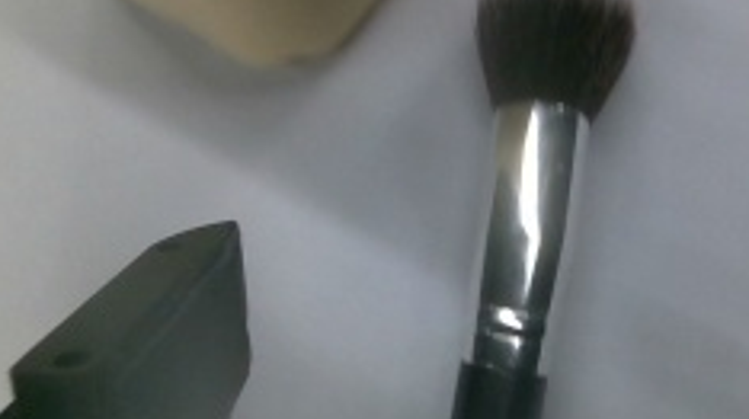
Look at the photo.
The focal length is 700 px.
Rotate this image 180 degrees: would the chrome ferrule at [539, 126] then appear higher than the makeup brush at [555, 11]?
yes
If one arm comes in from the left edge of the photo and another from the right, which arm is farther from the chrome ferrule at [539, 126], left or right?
left
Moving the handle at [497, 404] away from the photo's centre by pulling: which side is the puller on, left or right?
right
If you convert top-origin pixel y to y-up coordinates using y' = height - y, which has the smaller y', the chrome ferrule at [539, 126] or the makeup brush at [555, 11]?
the chrome ferrule
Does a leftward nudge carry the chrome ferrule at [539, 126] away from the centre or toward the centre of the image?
toward the centre
